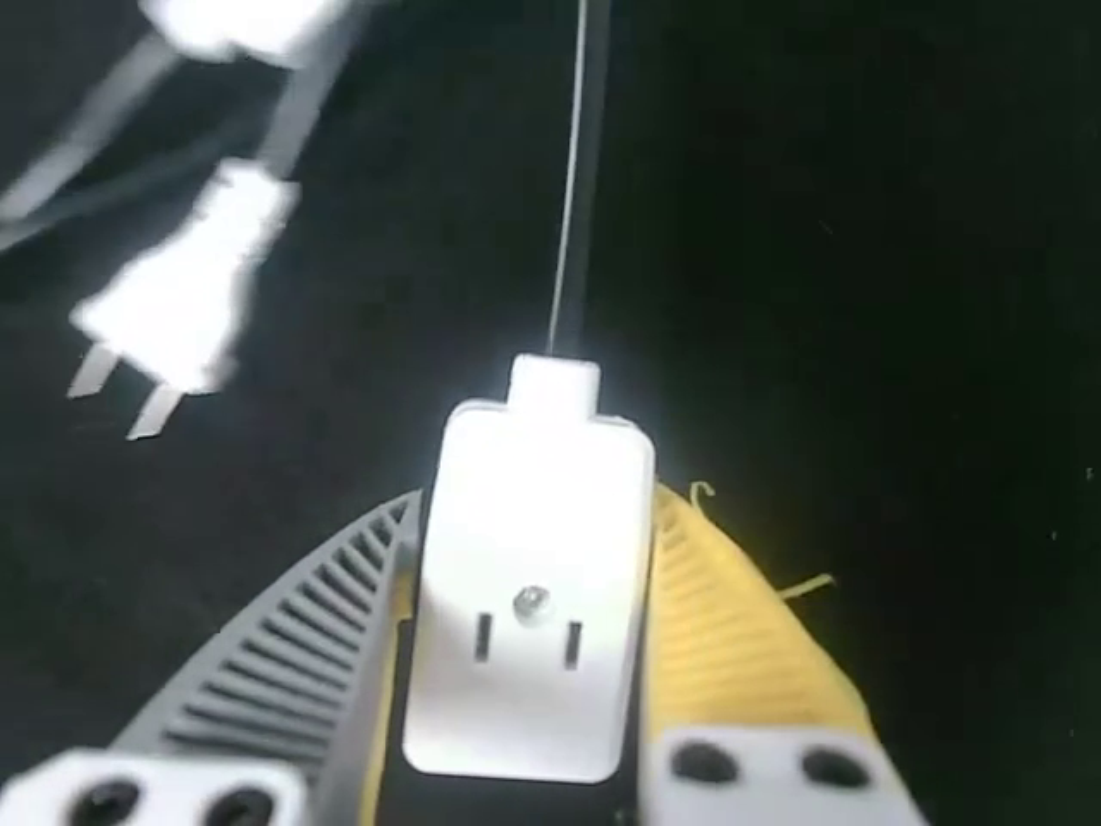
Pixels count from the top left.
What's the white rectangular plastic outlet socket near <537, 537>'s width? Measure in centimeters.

3.2 centimeters

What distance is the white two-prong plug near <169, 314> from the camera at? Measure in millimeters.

150 millimeters

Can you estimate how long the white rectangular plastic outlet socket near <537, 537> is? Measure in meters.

0.061 meters

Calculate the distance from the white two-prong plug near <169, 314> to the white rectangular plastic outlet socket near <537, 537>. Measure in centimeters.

8.7 centimeters

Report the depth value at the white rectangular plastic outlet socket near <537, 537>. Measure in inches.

4.4 inches

